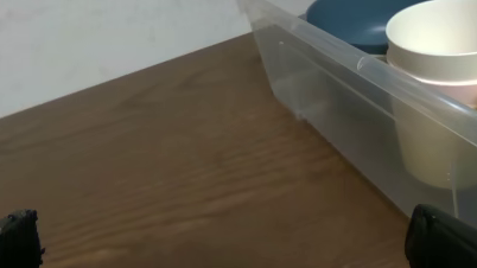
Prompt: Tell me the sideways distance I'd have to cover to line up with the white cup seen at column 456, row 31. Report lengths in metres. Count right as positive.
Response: +0.160

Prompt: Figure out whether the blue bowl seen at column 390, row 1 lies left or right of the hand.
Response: right

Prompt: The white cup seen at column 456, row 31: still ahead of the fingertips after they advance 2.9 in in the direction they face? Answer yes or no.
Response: Yes

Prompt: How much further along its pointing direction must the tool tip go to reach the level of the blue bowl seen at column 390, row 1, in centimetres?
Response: 34.9

